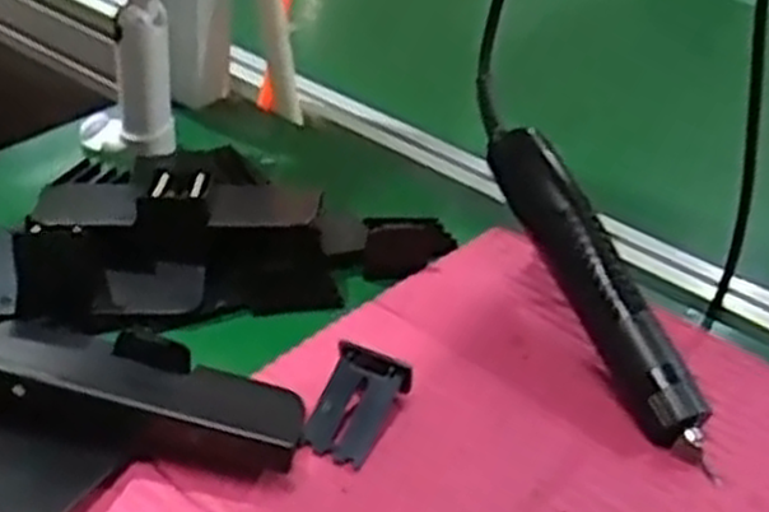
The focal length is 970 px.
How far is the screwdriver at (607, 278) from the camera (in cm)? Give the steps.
Edges: (501, 126), (702, 463)
Physical size across the line of sight ≈ 21.1 cm
Size in the image = √((702 - 501)² + (463 - 126)²) = 392 px
Depth = focal length · physical size / size in the image = 970 · 21.1 / 392 = 52.2 cm
